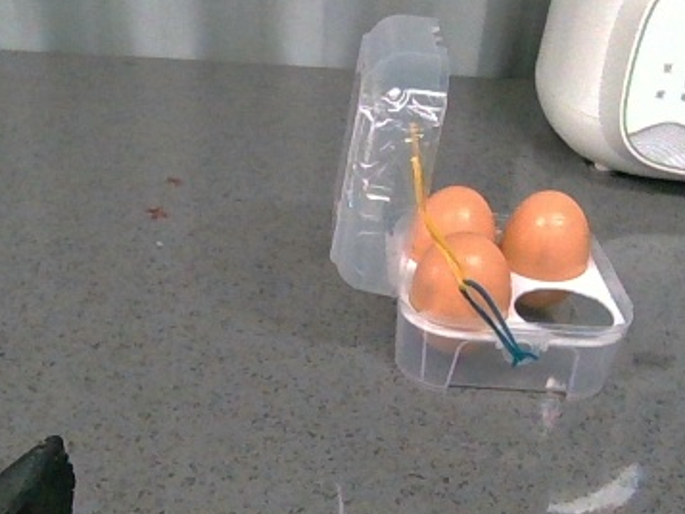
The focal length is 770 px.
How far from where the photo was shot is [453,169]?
55.7 cm

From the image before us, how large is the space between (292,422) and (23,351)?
0.128m

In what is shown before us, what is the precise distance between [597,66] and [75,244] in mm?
352

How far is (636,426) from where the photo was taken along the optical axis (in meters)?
0.321

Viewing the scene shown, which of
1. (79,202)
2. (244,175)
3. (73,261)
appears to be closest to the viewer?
(73,261)

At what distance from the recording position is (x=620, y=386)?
345mm

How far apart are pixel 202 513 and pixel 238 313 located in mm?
128

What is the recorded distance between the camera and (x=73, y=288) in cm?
38.4

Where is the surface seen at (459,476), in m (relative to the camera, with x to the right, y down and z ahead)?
(0.044, 0.083, 0.287)

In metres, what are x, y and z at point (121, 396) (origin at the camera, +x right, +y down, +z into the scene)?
(-0.092, 0.058, 0.313)

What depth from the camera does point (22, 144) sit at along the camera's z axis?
0.546 m

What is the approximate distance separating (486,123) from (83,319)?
1.343 ft

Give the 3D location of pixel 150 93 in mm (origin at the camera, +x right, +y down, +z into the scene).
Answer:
(-169, -143, 675)

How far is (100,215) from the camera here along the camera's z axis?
45.7cm

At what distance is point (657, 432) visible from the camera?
31.9 centimetres

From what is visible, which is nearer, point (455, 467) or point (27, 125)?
point (455, 467)

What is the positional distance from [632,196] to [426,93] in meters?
0.308

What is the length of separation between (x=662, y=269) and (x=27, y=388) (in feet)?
1.139

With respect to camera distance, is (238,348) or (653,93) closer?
(238,348)

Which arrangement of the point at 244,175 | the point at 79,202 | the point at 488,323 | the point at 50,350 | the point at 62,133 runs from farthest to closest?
the point at 62,133 > the point at 244,175 > the point at 79,202 > the point at 50,350 > the point at 488,323

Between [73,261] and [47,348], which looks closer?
[47,348]

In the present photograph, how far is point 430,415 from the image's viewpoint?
0.317 metres

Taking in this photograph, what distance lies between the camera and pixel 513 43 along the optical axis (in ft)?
2.506
